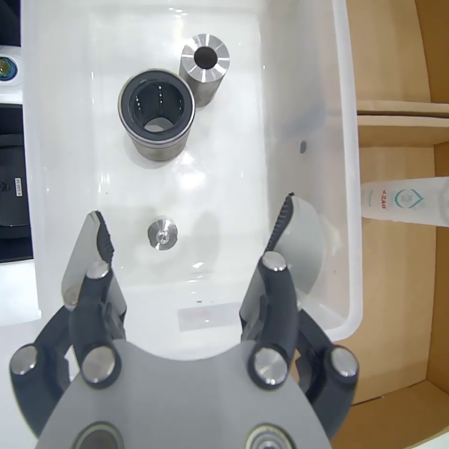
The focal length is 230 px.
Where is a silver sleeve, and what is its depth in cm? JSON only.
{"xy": [203, 66], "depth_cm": 17.5}
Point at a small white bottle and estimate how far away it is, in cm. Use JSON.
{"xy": [426, 200], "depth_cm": 16.6}
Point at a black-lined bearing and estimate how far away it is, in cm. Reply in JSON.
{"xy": [156, 114], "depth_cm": 21.1}
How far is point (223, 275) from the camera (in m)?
0.235
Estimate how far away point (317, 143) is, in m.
0.164
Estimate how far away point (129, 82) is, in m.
0.149
